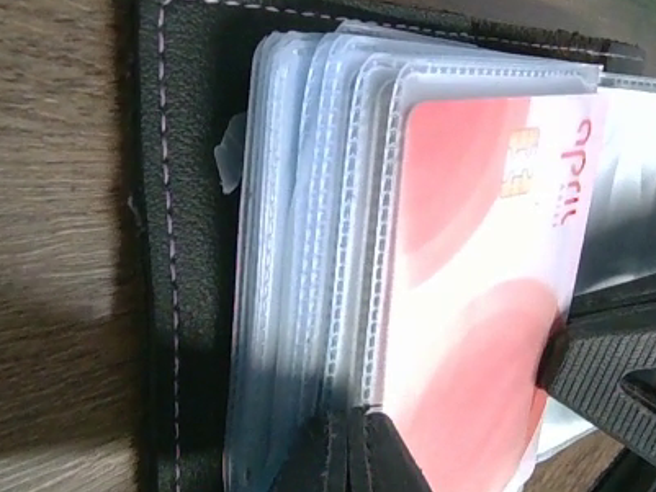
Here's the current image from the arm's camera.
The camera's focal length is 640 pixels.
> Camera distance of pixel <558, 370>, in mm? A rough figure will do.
about 128mm
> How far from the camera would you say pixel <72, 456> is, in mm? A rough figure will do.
about 76mm
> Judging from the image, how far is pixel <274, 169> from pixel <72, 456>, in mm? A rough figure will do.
about 42mm
